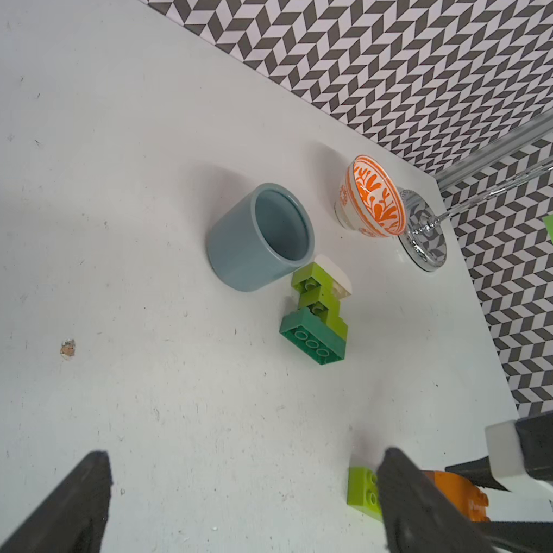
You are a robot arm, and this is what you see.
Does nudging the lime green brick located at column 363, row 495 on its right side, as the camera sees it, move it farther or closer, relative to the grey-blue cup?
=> closer
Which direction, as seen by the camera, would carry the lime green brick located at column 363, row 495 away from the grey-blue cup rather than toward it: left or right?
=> right
